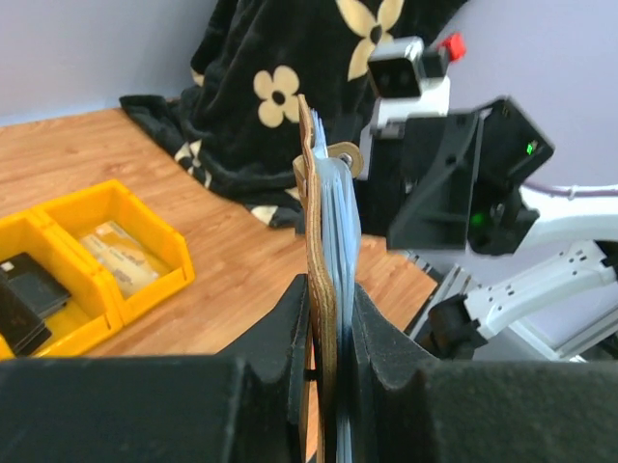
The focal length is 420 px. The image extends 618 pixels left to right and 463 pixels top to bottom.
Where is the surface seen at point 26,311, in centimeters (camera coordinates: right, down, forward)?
(-31.4, 8.9, 48.0)

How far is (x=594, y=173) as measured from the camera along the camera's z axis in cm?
71.4

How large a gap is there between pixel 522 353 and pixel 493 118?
0.660 metres

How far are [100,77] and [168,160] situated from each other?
0.196 meters

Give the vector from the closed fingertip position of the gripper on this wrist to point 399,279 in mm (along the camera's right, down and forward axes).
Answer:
(175, 77, 687)

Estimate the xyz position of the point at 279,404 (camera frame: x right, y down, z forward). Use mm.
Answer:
(-3, 19, 46)

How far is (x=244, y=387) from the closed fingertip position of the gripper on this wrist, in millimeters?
115

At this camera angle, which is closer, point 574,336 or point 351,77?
point 351,77

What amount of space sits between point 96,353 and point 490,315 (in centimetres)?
51.9

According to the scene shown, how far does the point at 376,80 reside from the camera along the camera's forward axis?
344 millimetres

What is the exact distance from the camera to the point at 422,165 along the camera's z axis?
312 millimetres

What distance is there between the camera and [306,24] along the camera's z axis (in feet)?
2.212

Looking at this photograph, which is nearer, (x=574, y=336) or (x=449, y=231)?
(x=449, y=231)

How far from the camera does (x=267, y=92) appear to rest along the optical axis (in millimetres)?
732

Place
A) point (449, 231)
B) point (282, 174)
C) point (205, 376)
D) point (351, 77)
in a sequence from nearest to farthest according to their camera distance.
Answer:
point (205, 376), point (449, 231), point (351, 77), point (282, 174)

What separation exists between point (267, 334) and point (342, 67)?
0.692 metres

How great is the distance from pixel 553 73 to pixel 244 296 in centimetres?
64.6

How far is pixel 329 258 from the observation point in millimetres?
116

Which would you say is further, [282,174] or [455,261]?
[455,261]

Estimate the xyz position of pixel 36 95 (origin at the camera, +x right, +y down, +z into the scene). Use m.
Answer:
(-0.457, -0.228, 0.727)

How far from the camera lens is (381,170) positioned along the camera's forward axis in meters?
0.345

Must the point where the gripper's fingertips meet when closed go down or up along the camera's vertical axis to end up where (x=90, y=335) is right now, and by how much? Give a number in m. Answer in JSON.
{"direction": "down", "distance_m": 0.099}

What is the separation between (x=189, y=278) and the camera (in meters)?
0.601

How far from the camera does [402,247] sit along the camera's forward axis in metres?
0.253

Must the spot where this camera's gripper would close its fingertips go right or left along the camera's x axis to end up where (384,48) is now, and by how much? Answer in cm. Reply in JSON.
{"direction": "right", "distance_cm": 5.2}

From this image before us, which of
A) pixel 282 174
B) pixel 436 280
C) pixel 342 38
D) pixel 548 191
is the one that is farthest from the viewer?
pixel 436 280

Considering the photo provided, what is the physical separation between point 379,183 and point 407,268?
0.559 meters
